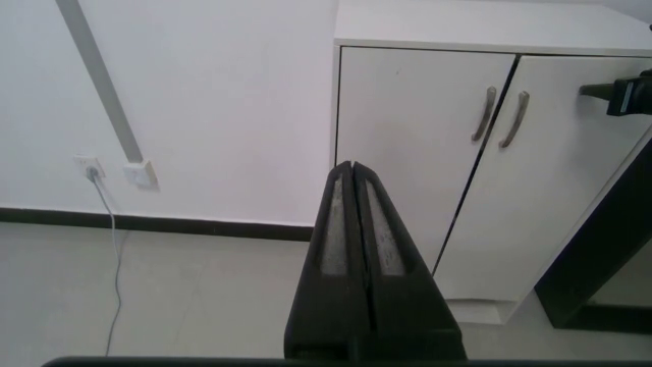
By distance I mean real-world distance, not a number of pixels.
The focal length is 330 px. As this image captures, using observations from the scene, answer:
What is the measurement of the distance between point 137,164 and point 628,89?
949 mm

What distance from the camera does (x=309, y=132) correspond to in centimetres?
78.2

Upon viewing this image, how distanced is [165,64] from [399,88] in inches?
20.31

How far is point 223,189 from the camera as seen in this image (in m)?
0.918

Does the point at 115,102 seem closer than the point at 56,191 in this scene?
Yes

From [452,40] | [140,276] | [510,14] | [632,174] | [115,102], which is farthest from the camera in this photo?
[140,276]

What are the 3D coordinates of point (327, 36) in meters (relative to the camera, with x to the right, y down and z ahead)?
(0.005, -0.289, 0.634)

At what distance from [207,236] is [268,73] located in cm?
56.3

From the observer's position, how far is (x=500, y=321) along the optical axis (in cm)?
85.3

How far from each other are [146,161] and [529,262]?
91.5 centimetres

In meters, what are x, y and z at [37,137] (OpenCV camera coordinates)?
(-0.724, -0.130, 0.835)

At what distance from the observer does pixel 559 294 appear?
79.7cm

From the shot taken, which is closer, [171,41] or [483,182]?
[483,182]

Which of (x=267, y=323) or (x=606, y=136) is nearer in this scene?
(x=606, y=136)

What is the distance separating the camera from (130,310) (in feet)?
2.823

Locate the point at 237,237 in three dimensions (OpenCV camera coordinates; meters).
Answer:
(-0.267, 0.149, 1.028)

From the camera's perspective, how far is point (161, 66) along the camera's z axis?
697 mm

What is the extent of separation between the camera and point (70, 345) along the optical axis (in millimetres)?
796

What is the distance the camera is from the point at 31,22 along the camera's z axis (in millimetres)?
653

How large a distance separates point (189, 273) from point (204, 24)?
25.43 inches

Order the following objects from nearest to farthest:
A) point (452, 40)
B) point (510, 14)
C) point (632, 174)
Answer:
point (452, 40), point (510, 14), point (632, 174)

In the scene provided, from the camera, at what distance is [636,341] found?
845 millimetres

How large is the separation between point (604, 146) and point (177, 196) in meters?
0.947
